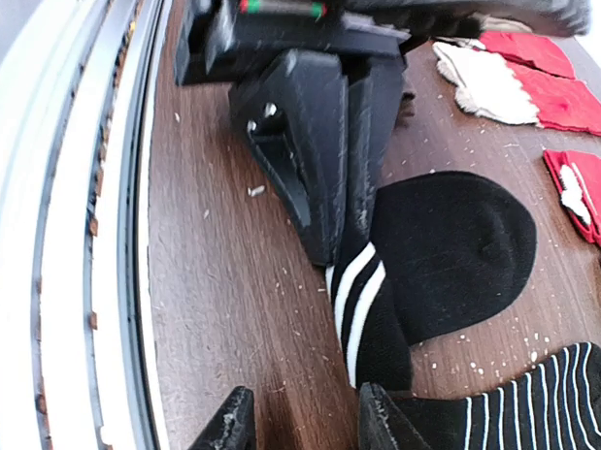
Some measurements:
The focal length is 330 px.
Is the separation between the surface at (216,19) and the camera under 20 cm?
Yes.
The surface at (282,148) — depth? Measure in centimeters.
14.2 cm.
Out of the surface at (429,156) and the surface at (382,140), which is closer in?
The surface at (382,140).
What's the front-to-back distance from the surface at (329,88) to the surface at (158,276), relative to the camera? Measure in centimeters.
3.0 cm.
How far is the surface at (567,116) from where the picture was taken? Measure in centimeters.
23.7 cm.
